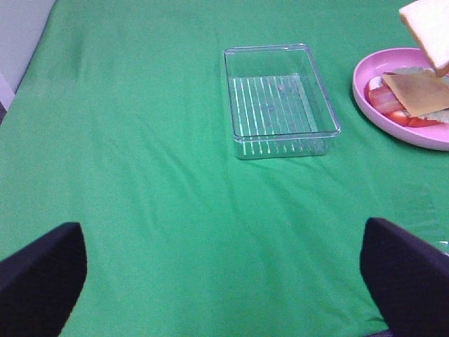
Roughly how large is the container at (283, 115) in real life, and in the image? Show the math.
Actual size ~ 14.1 cm
Edge pixels: (230, 106), (327, 95)
Size in pixels = sqrt((327 - 230)**2 + (106 - 95)**2) = 98 px
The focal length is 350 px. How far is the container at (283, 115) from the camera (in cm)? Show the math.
Depth = focal length * actual size / size in pixels = 350 * 14.1 / 98 = 50.4 cm
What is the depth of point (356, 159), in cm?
45.9
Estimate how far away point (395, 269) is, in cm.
10.1
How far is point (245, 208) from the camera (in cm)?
41.2
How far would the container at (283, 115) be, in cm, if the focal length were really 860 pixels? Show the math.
Depth = focal length * actual size / size in pixels = 860 * 14.1 / 98 = 123.7 cm
